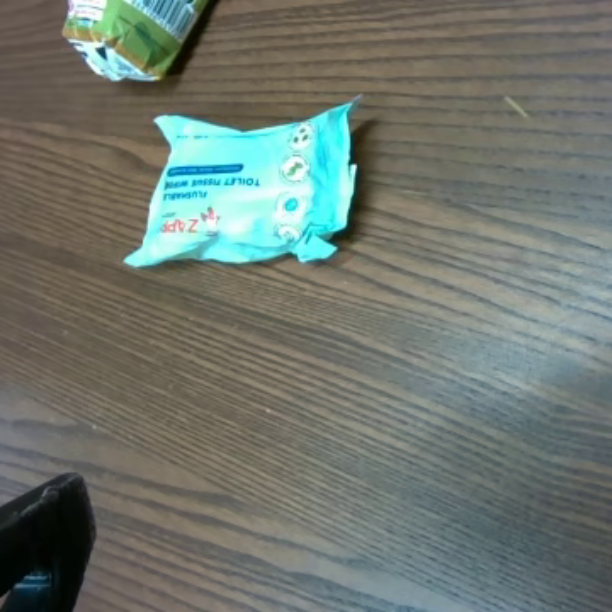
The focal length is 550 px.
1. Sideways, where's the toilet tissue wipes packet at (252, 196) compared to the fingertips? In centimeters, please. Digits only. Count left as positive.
4.8
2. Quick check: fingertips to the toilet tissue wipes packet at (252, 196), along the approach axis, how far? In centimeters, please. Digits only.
17.8
